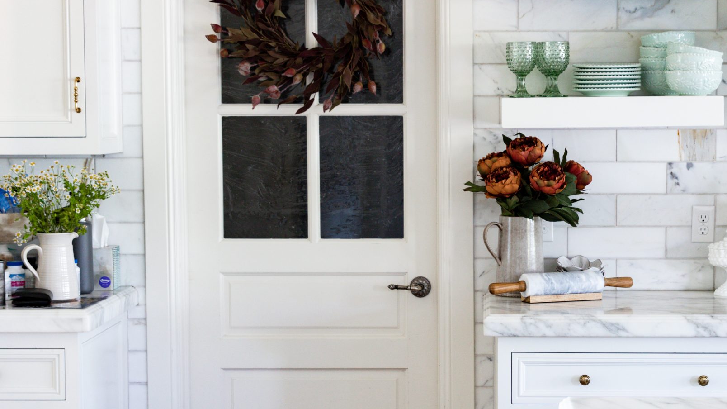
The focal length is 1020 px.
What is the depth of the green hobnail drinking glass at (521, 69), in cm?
291.6
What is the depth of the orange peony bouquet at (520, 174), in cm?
291.2
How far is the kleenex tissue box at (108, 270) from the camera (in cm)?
307.6
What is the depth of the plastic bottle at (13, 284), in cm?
286.5
